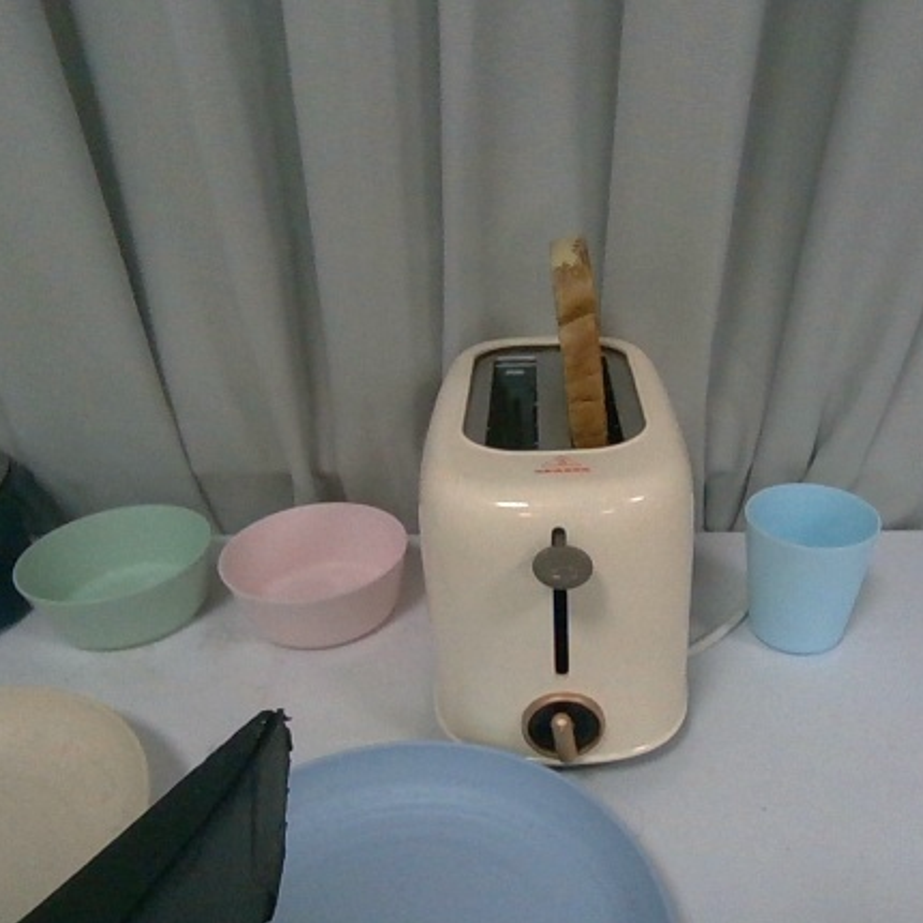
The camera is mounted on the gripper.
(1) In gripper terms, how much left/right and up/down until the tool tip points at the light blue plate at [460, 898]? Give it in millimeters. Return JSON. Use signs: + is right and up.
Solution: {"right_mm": -40, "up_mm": -259}
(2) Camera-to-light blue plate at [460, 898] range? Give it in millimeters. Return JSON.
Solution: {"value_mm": 373}
